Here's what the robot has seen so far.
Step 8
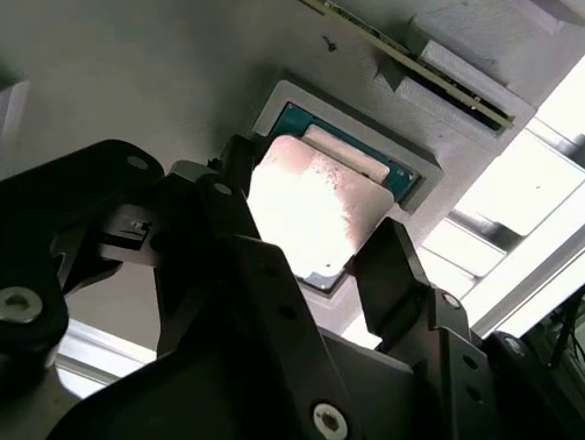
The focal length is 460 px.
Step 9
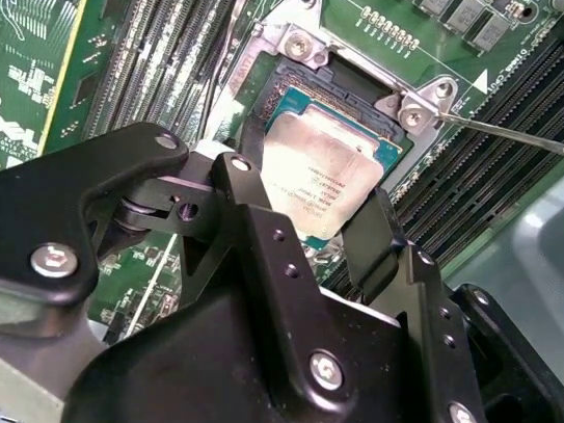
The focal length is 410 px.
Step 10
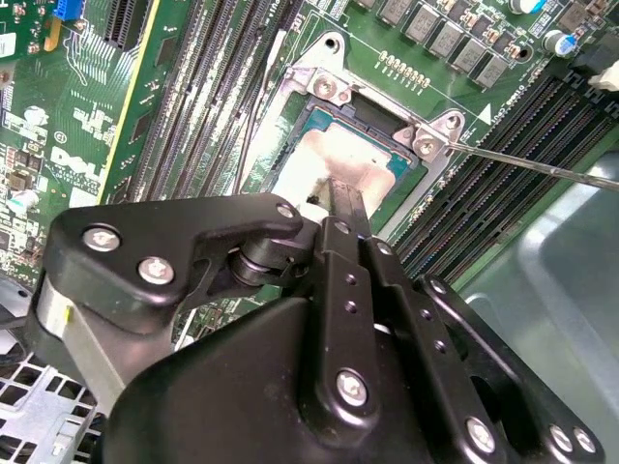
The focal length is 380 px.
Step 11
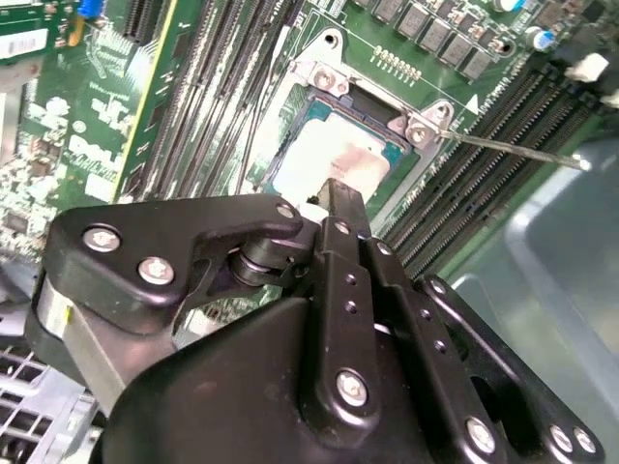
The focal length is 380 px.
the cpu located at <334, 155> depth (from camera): 17.0 cm
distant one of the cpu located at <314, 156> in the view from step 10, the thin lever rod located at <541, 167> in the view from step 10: the cpu
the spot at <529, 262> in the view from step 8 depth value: 18.2 cm
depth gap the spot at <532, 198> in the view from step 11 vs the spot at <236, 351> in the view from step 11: 11.7 cm
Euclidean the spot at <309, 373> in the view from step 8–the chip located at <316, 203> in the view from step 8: 8.1 cm
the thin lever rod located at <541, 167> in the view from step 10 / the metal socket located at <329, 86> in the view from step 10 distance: 7.6 cm
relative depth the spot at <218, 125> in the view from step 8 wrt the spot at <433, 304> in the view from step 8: 3.0 cm
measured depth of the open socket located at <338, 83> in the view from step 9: 14.2 cm
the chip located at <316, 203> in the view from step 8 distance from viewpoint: 14.6 cm
